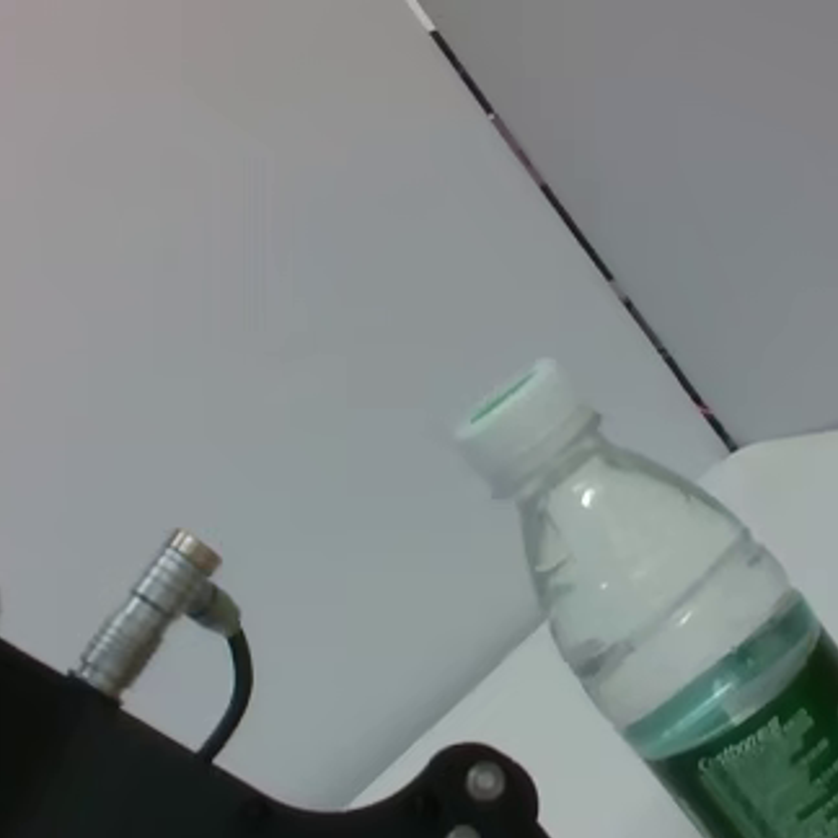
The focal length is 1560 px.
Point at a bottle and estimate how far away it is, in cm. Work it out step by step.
Location: (681, 627)
Edges: (621, 731), (801, 601)
Size in pixels = √((801 - 621)² + (731 - 601)²) = 222 px
Actual size ≈ 5.6 cm
Distance from the camera = focal length · actual size / size in pixels = 1560 · 5.6 / 222 = 39.4 cm
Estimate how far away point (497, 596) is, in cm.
86.3
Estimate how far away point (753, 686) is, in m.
0.385
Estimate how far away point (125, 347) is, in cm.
78.0
